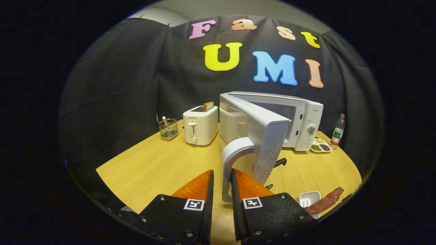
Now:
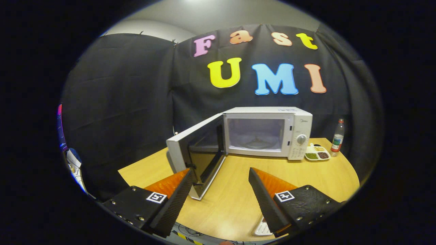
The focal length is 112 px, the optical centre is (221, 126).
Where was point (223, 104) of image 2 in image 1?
[216, 88]
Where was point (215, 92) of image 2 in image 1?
[208, 75]
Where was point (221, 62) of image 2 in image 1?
[219, 45]
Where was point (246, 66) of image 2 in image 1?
[245, 53]
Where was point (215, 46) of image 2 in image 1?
[214, 30]
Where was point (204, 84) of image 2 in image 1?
[197, 66]
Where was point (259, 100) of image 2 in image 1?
[257, 87]
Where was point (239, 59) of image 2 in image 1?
[240, 44]
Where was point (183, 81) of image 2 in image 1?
[172, 62]
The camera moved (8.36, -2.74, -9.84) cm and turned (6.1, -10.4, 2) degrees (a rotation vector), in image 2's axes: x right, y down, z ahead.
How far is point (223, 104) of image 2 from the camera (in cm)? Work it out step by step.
Match in image 1: (216, 88)
Lens distortion: too large to triangulate
Estimated depth ~ 92.1 cm
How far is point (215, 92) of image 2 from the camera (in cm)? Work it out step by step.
Match in image 1: (208, 75)
Lens distortion: too large to triangulate
Estimated depth ~ 92.0 cm
